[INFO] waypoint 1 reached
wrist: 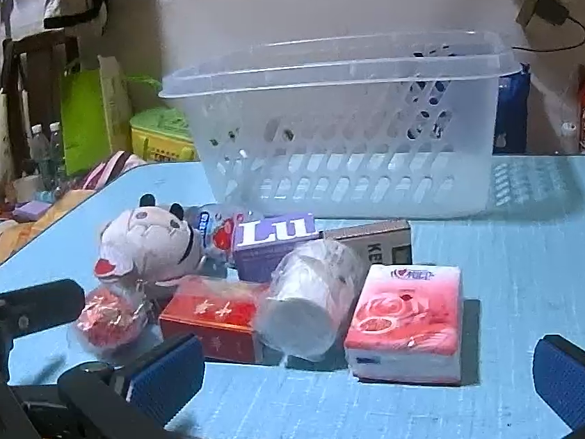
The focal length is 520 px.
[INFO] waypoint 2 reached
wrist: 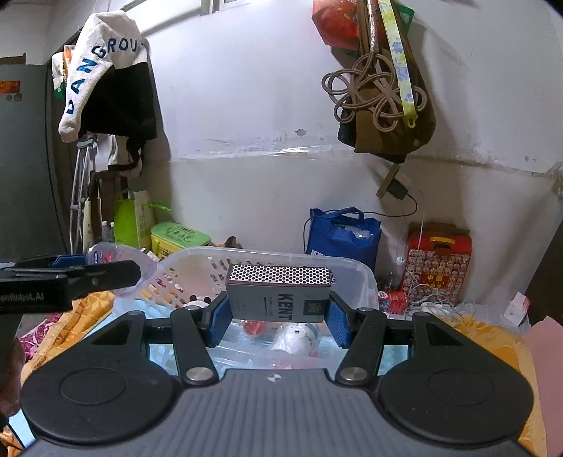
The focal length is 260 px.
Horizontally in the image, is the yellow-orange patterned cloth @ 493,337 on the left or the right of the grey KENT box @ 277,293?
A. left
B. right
B. right
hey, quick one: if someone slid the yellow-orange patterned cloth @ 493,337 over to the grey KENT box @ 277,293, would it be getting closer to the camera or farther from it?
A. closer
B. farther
A. closer
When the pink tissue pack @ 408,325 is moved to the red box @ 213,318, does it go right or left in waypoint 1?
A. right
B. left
B. left
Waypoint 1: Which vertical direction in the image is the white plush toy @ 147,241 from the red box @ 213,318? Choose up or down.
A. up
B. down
A. up
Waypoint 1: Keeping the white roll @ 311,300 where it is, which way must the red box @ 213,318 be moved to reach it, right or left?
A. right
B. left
A. right
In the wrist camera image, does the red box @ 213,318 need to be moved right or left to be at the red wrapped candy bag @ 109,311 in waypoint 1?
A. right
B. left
B. left
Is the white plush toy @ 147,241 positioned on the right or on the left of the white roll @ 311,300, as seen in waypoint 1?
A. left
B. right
A. left
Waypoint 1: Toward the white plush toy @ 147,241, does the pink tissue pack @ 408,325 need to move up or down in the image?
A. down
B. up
B. up
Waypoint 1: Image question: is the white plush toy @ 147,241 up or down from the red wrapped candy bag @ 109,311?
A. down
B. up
B. up
